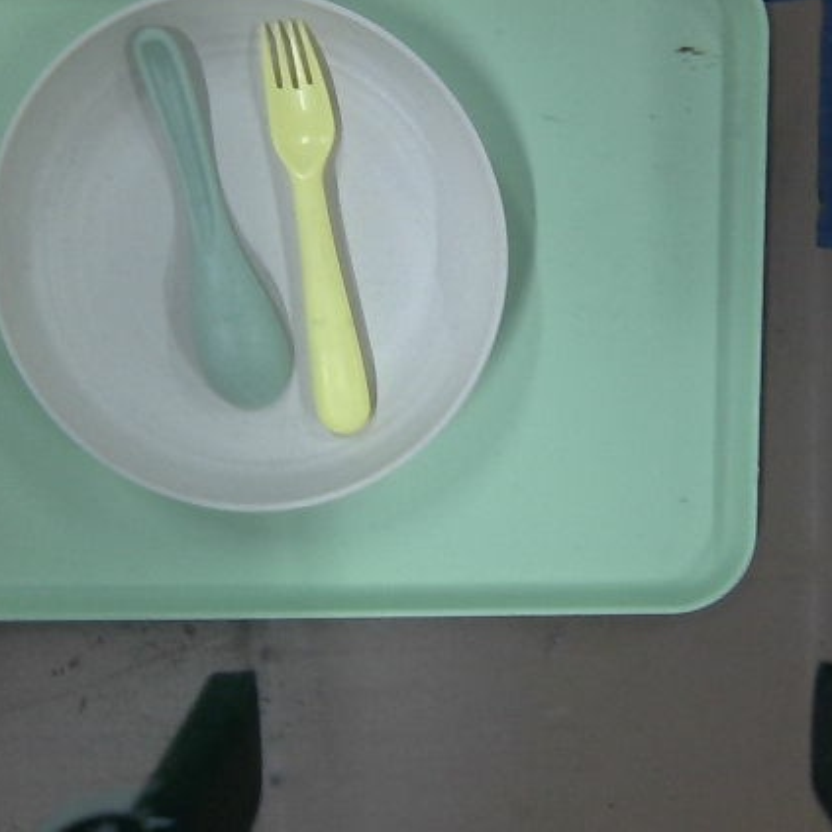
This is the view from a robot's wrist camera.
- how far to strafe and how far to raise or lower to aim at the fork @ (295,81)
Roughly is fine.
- Left by 78 mm and up by 146 mm
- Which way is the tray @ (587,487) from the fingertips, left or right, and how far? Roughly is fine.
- Right by 38 mm
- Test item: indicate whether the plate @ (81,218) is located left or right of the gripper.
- Left
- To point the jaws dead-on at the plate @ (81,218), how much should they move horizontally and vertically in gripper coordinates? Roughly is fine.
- Left by 166 mm and up by 94 mm
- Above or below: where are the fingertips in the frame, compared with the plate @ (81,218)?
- Below
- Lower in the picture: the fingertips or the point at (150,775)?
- The point at (150,775)
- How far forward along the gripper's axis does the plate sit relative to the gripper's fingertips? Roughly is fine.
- 210 mm
